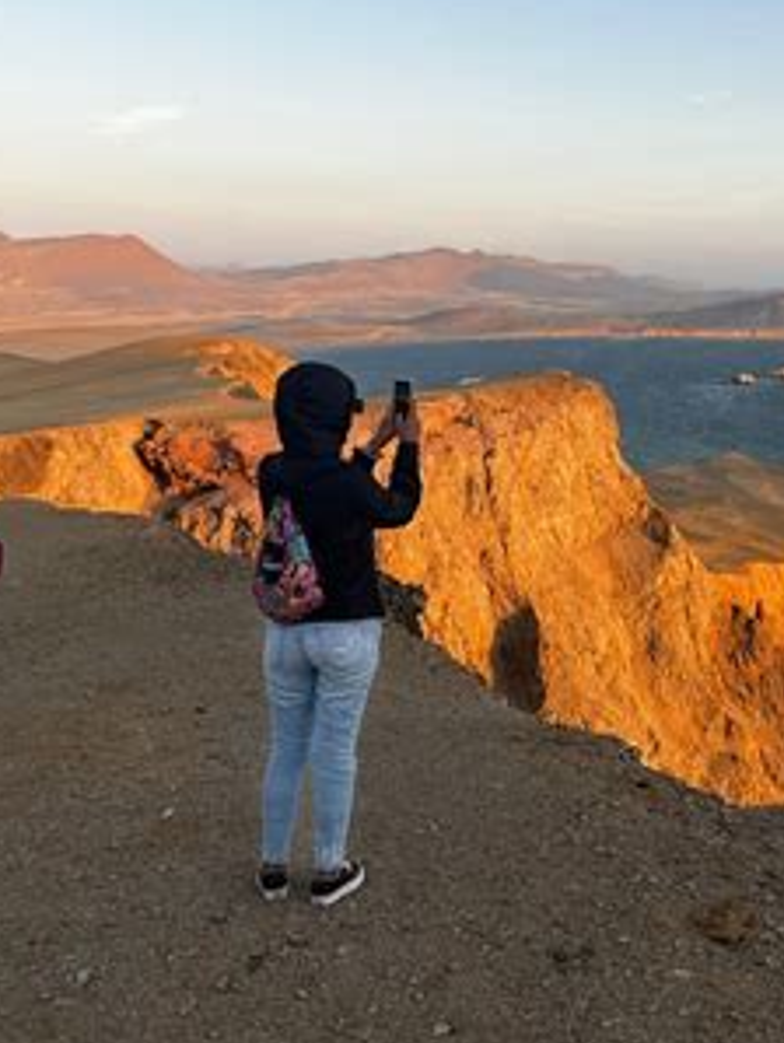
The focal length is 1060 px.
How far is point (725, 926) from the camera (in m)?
5.832
